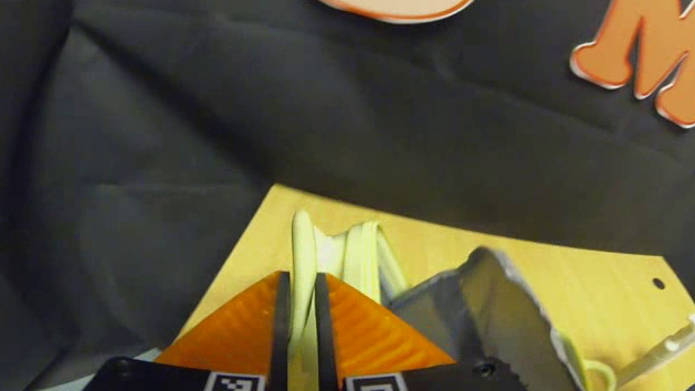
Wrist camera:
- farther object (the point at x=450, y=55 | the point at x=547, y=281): The point at x=547, y=281.
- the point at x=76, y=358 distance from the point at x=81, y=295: 24 centimetres.
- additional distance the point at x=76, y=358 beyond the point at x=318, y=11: 16 centimetres.
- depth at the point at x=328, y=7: 45 centimetres.
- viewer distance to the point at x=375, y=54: 49 centimetres.
